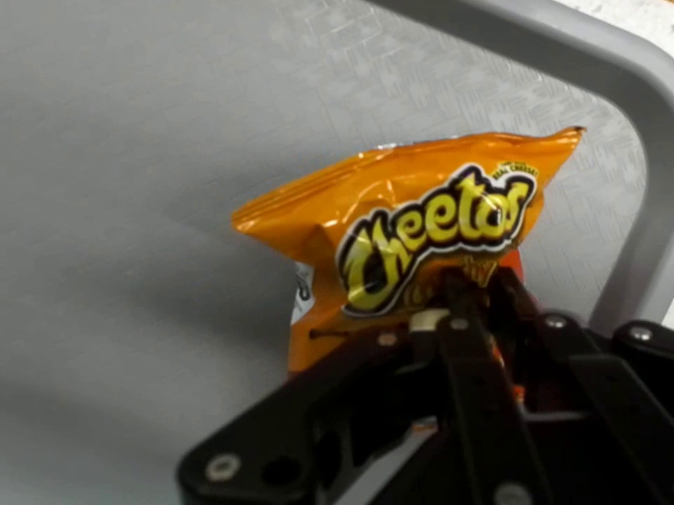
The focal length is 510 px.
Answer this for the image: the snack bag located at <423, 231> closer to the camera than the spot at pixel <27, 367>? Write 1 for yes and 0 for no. 1
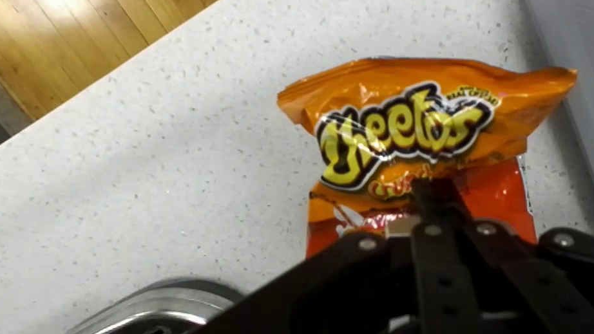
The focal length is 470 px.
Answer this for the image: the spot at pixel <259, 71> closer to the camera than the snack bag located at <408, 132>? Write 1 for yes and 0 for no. 0
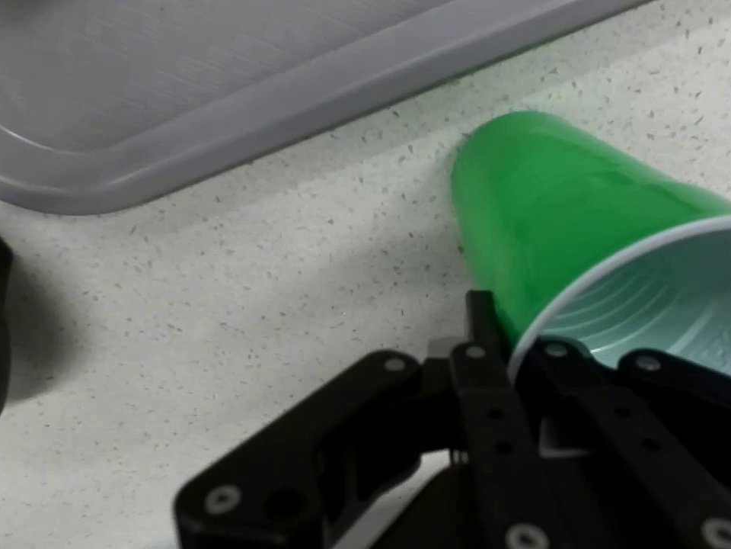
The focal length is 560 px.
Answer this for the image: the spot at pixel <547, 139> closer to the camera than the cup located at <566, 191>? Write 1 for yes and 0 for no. 0
